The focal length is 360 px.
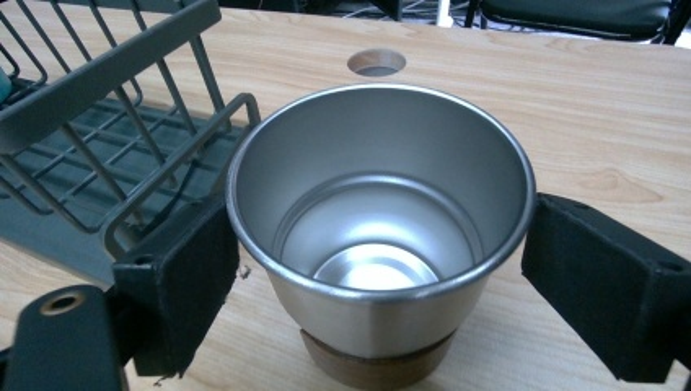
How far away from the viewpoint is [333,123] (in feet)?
0.380

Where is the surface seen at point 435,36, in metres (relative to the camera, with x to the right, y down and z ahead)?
(0.084, -0.147, 0.327)

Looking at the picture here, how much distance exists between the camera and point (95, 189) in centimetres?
17.7

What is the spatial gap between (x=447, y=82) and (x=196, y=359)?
0.244 metres

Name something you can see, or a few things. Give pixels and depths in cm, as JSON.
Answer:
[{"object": "steel cup", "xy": [378, 237], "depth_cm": 14.6}]

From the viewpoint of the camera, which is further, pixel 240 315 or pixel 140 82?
pixel 140 82

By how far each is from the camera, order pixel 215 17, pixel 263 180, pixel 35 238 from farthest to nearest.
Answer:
pixel 35 238
pixel 215 17
pixel 263 180

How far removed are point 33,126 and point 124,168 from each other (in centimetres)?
8.0

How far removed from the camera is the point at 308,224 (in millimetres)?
133

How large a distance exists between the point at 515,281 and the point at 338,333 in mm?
108

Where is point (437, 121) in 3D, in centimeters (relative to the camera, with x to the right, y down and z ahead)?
(3.2, -2.5, 12.2)

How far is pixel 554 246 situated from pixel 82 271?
7.35 inches

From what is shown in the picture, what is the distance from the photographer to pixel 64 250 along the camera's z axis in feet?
0.546

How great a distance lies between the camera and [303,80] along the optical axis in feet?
0.945

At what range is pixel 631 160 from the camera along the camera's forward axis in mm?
201

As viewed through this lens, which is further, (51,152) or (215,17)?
(51,152)

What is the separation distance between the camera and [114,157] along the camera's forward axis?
0.163 meters

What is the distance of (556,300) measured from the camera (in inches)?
3.15
